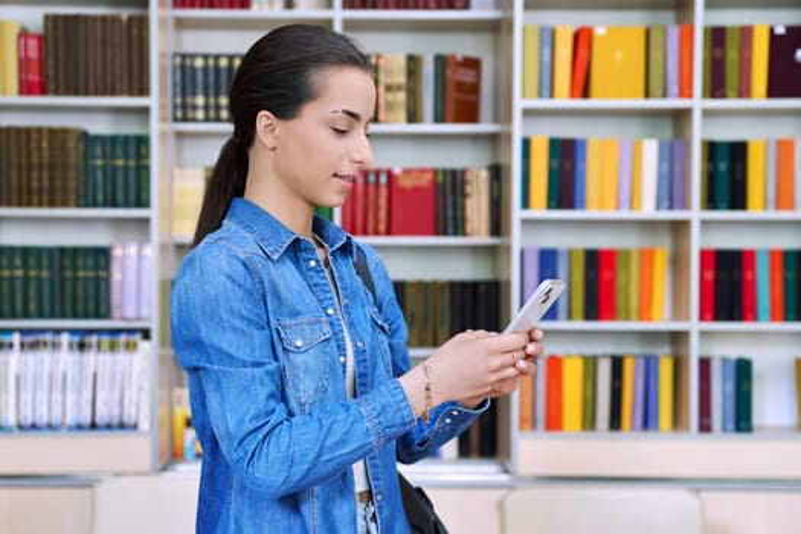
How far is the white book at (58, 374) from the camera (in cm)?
339.8
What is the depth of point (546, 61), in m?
3.455
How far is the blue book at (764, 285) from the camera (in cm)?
347.1
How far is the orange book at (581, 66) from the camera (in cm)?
345.5
